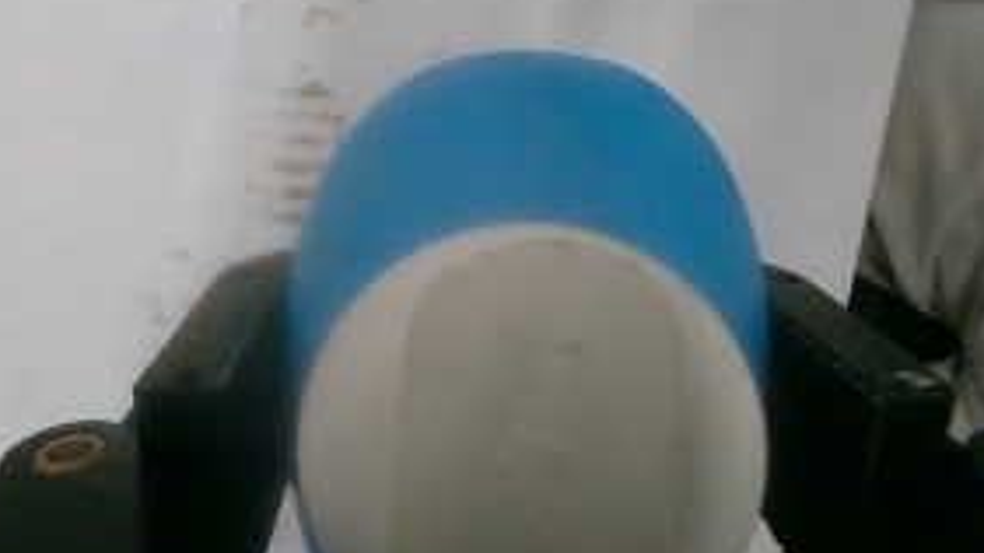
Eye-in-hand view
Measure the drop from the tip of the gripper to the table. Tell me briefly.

The drop is 217 mm.

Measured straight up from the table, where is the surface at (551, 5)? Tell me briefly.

It's 0 mm up.

